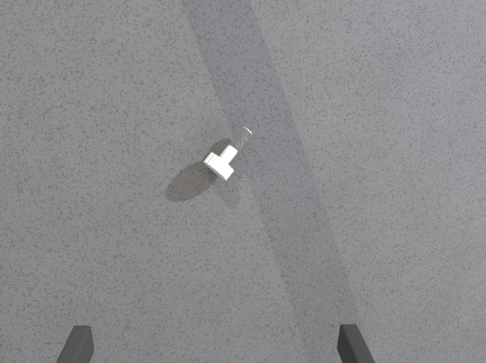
How far are the pincers' tips from the surface at [182, 36]?
=> Roughly 192 mm
What's the spacing between the jaw tips and the bolt?
=> Roughly 132 mm
Compute the distance along the gripper's forward axis from the finger tips to the surface at [23, 297].
=> Roughly 87 mm
Left or right: which way must the jaws travel to line up with the surface at [436, 123]?
=> Right
